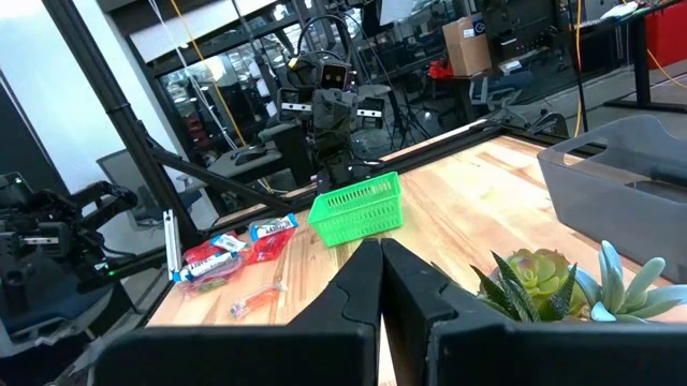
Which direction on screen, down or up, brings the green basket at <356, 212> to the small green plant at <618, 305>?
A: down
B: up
A: down
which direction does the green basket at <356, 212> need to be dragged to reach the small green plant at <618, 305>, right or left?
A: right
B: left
A: right
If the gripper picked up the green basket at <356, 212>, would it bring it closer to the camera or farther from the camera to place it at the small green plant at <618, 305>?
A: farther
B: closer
B: closer
